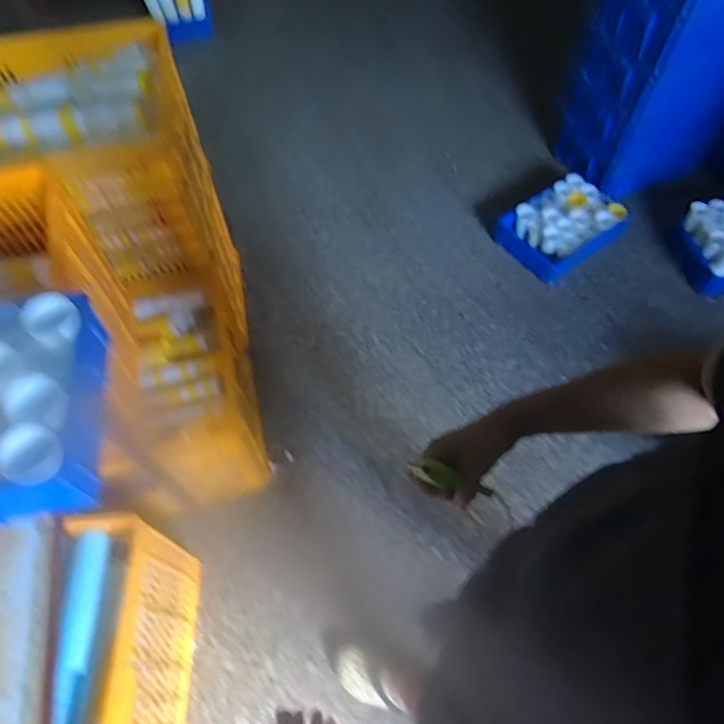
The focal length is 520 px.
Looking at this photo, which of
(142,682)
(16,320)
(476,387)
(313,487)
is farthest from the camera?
(476,387)

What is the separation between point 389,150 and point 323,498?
52.03 inches

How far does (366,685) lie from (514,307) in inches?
44.84

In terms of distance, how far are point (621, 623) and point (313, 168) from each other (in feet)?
5.753

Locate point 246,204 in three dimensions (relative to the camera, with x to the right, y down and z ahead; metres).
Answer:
(-0.395, -0.536, 1.787)

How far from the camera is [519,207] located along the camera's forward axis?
1.738 m

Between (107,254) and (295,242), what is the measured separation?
722 mm

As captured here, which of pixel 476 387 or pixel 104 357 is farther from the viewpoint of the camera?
pixel 476 387

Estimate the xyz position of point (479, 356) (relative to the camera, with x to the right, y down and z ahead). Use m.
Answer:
(0.362, -0.018, 1.609)

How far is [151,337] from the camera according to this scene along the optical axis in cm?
124.0

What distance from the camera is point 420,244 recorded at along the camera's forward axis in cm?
177.5

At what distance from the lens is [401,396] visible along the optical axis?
1527 millimetres

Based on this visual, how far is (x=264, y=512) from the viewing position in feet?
4.332

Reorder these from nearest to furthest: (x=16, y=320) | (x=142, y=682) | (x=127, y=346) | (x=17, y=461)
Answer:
(x=17, y=461) → (x=16, y=320) → (x=142, y=682) → (x=127, y=346)

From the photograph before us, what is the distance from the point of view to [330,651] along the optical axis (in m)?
1.228

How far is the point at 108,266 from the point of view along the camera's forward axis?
1232 mm

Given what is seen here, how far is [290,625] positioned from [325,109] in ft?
6.007

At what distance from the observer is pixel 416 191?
6.274 ft

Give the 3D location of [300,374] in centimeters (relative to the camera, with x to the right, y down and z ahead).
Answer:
(-18.3, 3.8, 157.2)

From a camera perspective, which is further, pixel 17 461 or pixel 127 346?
pixel 127 346

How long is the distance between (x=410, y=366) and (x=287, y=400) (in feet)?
1.260

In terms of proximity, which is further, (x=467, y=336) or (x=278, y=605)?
(x=467, y=336)

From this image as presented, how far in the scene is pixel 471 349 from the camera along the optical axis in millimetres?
1620
